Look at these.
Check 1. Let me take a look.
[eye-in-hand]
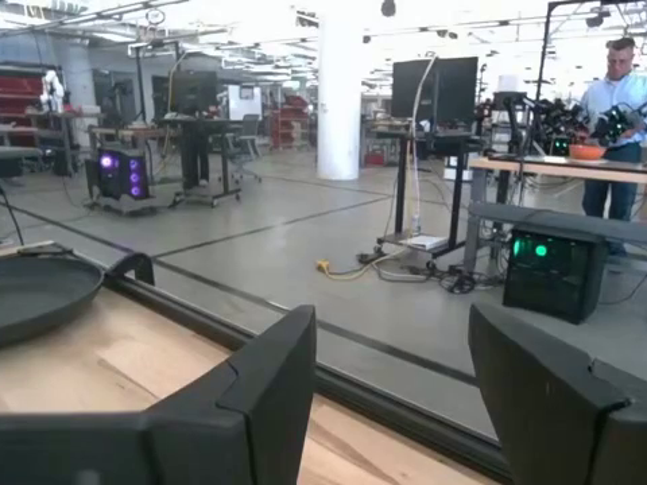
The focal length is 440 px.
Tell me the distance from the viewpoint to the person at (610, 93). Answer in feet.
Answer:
9.5
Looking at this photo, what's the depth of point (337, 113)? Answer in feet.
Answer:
18.9
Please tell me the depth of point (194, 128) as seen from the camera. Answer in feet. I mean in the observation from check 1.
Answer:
17.0
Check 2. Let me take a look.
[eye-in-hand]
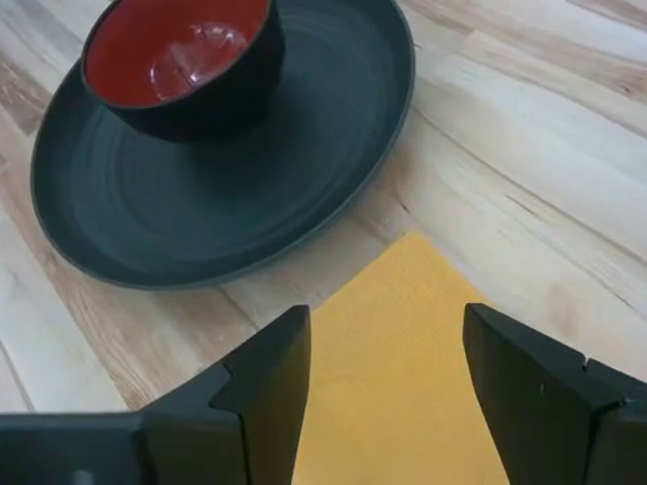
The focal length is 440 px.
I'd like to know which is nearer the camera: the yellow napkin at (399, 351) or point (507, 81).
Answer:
yellow napkin at (399, 351)
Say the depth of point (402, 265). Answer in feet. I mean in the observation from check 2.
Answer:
0.7
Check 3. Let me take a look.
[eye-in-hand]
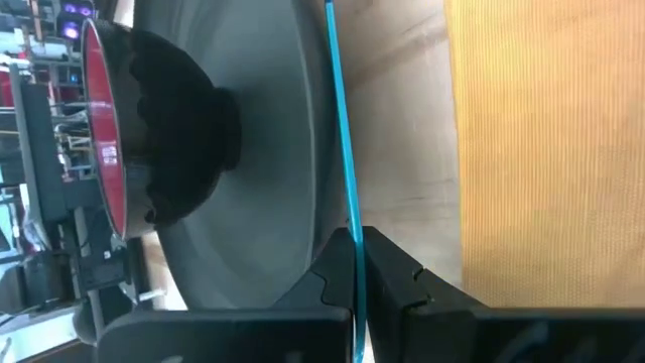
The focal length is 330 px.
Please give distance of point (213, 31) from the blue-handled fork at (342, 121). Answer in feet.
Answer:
0.5
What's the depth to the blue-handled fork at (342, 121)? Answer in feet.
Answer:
0.3
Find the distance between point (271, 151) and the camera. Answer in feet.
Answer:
0.6
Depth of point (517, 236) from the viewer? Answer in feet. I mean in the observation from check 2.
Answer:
0.7
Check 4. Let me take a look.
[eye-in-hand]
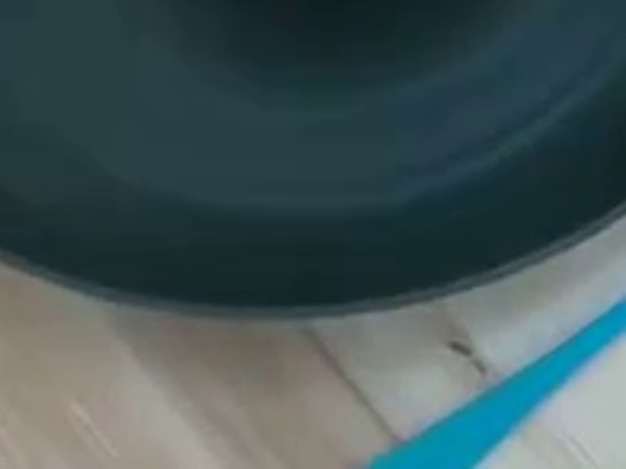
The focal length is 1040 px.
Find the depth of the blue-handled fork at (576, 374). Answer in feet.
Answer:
0.7
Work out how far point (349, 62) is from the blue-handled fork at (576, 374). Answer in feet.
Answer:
0.3
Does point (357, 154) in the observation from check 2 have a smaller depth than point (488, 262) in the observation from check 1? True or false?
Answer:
True
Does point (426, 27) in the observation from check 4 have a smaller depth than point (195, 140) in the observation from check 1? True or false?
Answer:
True
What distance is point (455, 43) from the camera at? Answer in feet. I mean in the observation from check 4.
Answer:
0.8
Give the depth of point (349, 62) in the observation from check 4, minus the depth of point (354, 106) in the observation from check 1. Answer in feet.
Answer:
-18.2
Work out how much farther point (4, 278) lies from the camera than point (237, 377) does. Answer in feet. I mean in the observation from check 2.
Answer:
0.8
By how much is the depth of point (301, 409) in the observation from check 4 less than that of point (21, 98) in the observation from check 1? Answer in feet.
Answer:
16.4
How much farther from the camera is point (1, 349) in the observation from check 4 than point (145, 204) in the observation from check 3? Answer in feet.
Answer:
0.3
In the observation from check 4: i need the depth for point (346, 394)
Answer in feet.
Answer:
0.8
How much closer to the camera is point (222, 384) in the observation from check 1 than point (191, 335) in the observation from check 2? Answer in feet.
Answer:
0.6
